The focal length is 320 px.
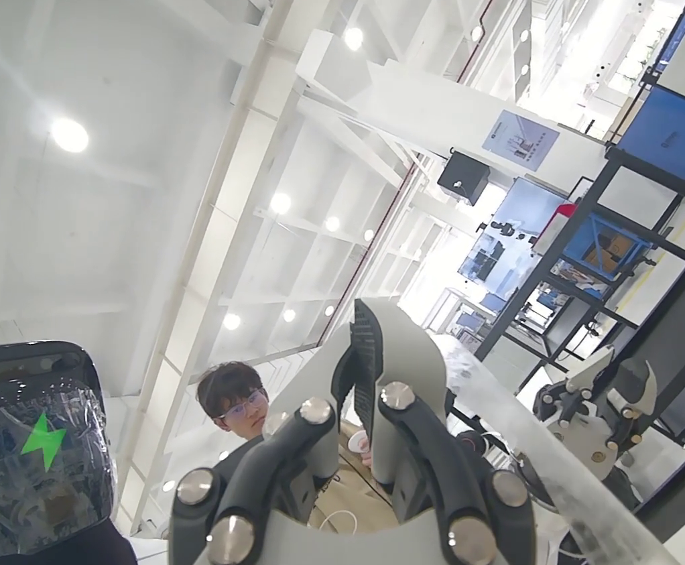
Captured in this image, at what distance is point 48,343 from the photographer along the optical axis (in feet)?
1.221

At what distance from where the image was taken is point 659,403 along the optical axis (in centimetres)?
56.1

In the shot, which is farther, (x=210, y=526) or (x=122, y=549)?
(x=122, y=549)

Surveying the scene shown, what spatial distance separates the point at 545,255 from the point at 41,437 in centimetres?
83.5

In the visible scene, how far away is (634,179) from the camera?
334.2 cm

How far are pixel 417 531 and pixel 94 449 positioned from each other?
43.5 cm

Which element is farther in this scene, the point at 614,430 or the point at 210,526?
the point at 614,430

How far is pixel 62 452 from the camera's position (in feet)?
1.064

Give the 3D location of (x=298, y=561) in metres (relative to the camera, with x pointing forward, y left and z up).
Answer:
(0.055, 0.008, -0.051)

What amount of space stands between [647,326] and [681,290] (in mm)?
129

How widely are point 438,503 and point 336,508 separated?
931 millimetres

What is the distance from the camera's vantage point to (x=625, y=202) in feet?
11.011

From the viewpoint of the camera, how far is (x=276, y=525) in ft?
0.198

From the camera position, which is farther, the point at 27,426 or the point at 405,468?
the point at 27,426

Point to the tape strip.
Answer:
[552, 462]

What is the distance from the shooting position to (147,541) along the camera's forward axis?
390mm

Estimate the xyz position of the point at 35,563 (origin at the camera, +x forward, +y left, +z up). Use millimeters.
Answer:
(273, 289, -260)

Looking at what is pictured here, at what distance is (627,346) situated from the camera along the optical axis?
82.8 cm
